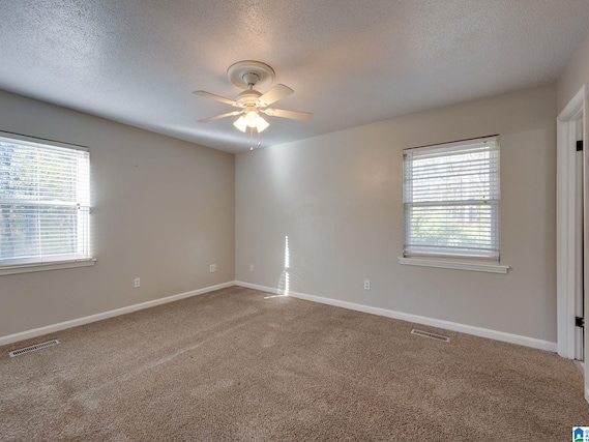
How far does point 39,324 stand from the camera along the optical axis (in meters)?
2.77

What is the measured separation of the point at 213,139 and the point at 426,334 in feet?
12.6

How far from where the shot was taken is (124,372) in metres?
2.17

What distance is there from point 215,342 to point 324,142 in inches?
117

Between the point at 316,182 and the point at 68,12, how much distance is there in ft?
10.3

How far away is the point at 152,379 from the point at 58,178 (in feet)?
8.03

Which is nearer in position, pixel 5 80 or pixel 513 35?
pixel 513 35

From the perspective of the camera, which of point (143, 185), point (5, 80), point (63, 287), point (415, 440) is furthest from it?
point (143, 185)

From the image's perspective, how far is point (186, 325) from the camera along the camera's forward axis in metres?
3.15

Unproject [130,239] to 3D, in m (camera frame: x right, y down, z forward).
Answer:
(-2.23, 0.25, 3.60)

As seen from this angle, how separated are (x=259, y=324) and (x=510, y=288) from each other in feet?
8.70

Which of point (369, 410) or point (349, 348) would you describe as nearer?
point (369, 410)

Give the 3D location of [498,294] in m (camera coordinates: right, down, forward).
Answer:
(2.06, 0.75, 2.89)

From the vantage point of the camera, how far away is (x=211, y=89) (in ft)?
8.36

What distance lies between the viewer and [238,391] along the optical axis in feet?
6.42

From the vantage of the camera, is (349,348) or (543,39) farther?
(349,348)

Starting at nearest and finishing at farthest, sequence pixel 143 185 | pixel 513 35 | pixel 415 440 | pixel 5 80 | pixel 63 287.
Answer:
pixel 415 440, pixel 513 35, pixel 5 80, pixel 63 287, pixel 143 185

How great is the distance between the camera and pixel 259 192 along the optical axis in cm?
479

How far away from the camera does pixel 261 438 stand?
1.55 metres

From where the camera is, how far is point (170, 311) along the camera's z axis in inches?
143

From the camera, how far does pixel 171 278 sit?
407 centimetres

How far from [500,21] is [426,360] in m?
2.58

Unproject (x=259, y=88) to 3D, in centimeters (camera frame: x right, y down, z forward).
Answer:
(-34, -124, 254)
